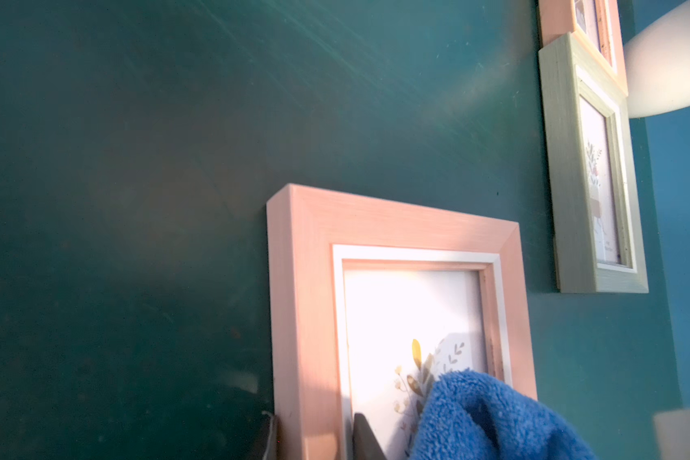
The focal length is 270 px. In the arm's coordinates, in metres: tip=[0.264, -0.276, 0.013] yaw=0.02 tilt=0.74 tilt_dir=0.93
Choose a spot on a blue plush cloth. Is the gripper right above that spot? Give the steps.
Blue plush cloth: at (493, 440)
Where the gripper would land: (316, 408)
Offset right in the picture ~ 0.066 m
Offset up in the picture ~ -0.016 m
Picture right, in the arm's axes = (cos(yaw), sin(yaw)) = (cos(0.02), sin(0.02)) = (1.000, 0.020)
Picture up, in the arm's axes = (-sin(yaw), cos(yaw)) = (-0.020, 1.000)
Move = offset right * picture right + offset up * picture up = 0.066 * (1.000, 0.020) + (-0.016) * (-0.020, 1.000) = (0.066, -0.015) m
Target = tip + move = (0.264, -0.276) + (0.066, -0.015) = (0.330, -0.291) m
Distance to move = sqrt(0.066**2 + (-0.015)**2) = 0.068 m
Lined up (within 0.02 m)? 0.068 >= 0.02, so no
